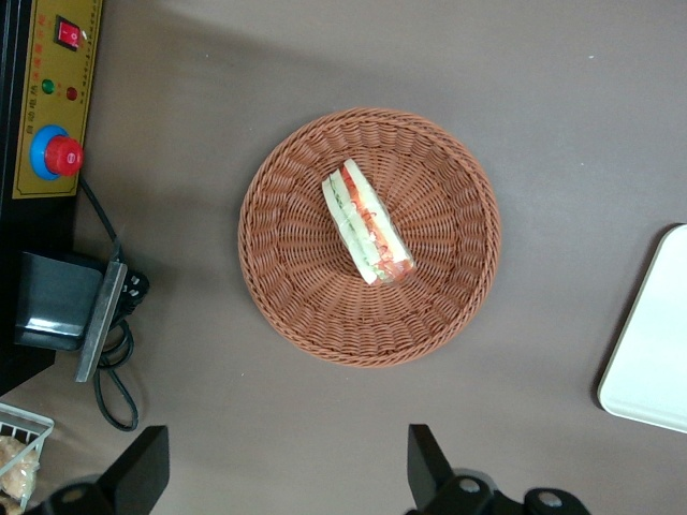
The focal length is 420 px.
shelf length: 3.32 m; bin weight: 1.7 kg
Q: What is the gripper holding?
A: Nothing
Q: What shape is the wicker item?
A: It is round, like a shallow bowl.
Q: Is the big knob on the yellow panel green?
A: No, it's red.
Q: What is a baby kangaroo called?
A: A joey
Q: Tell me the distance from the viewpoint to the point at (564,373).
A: 55.2 centimetres
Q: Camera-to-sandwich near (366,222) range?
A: 45.3 centimetres
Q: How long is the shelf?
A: 3.32 m
